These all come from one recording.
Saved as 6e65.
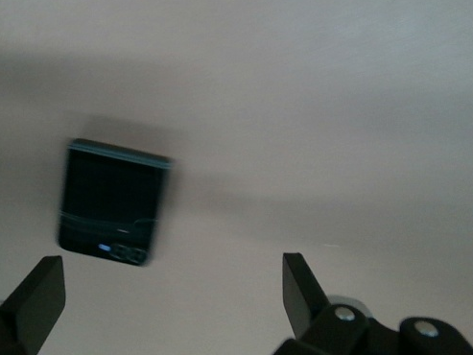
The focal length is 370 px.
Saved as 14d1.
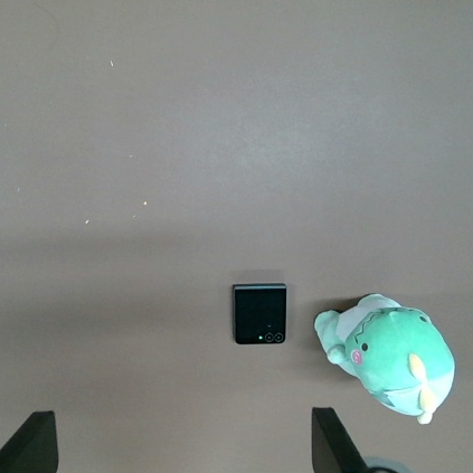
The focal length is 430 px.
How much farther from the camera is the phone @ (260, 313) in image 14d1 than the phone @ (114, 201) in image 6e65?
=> 0.323 m.
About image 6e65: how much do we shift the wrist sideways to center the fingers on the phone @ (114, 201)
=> 0.047 m left.
